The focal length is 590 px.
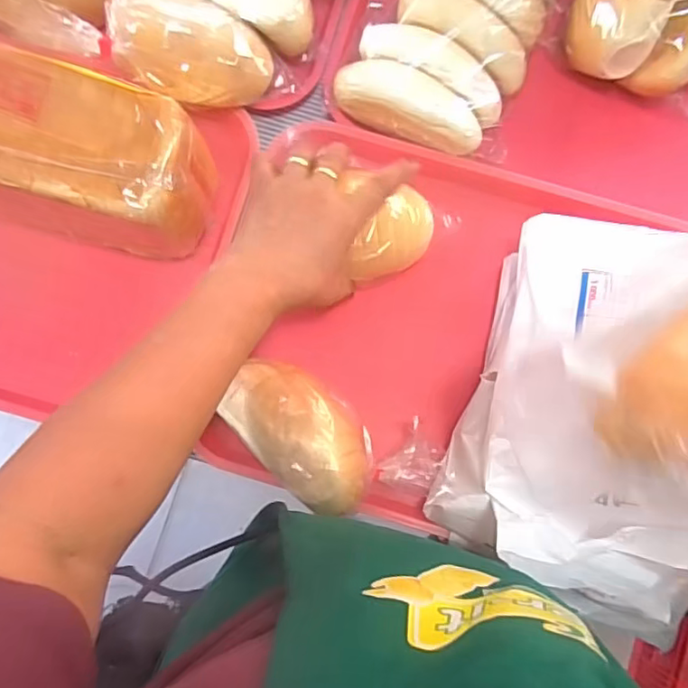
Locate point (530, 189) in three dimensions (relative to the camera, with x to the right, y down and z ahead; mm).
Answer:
(154, -126, 498)

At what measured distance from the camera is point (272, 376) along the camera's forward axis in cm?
40.9

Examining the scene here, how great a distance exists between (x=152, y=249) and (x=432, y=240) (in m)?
0.234

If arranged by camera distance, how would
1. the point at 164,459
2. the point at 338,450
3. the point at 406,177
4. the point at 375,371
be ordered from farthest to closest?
1. the point at 375,371
2. the point at 406,177
3. the point at 338,450
4. the point at 164,459

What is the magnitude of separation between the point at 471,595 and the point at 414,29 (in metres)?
0.432

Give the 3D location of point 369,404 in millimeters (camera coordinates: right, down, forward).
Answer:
(22, 52, 501)

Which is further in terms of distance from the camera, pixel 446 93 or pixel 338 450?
pixel 446 93

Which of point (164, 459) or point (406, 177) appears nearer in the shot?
point (164, 459)

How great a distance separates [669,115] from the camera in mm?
546

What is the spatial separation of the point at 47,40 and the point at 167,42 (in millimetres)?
99

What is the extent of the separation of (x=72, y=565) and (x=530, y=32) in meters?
0.514

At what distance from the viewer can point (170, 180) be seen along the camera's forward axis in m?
0.412

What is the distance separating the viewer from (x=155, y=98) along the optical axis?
418 mm

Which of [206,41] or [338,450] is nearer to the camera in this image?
[338,450]

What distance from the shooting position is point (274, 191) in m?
0.433

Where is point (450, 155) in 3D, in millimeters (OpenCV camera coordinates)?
(90, -156, 510)

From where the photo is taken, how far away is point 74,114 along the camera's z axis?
0.417 m

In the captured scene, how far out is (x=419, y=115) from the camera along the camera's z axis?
19.18 inches

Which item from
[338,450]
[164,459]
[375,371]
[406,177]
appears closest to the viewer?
[164,459]

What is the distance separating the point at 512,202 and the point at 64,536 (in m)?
0.410

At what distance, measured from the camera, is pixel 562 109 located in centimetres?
55.7

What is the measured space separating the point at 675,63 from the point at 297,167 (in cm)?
31.8

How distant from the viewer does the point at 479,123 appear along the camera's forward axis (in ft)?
1.628
